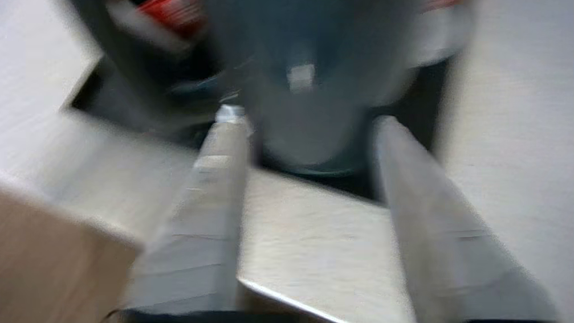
If you measured from the camera, how much farther would the spot at pixel 5,16 be than the spot at pixel 367,314? -> 17.3 centimeters
Report the depth value at the spot at pixel 309,246. -> 30.1 centimeters
The spot at pixel 7,180 from the spot at pixel 569,80, distance? -> 54.4 centimeters
What's the z-distance of the kettle at pixel 310,36 from the camera? -> 15.8 centimeters
The spot at pixel 78,240: more than 50 centimeters from the lens or not? Reply YES or NO. -> YES
nearer the camera? the spot at pixel 1,23 or the spot at pixel 569,80 -> The spot at pixel 569,80
What's the distance from my viewpoint to the spot at pixel 7,180? -> 35.7 centimeters
